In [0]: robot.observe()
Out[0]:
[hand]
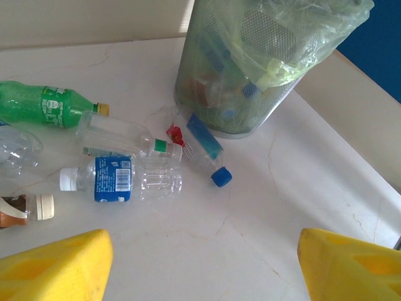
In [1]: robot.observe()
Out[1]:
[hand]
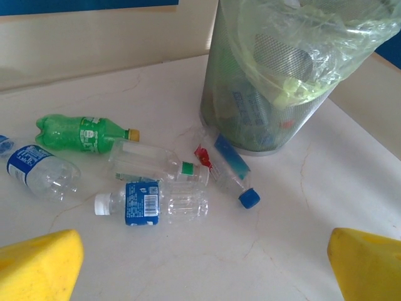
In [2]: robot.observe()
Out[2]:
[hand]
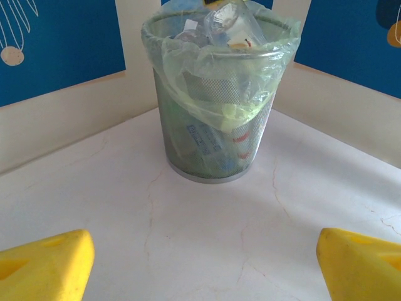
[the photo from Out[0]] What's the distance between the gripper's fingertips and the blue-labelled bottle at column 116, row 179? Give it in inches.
9.9 in.
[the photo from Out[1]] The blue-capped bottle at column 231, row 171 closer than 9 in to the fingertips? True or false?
False.
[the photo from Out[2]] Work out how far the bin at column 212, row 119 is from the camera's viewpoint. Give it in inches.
15.6 in.
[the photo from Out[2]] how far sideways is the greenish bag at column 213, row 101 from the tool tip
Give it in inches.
0.6 in right.
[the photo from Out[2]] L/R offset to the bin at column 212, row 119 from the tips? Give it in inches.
0.6 in right.
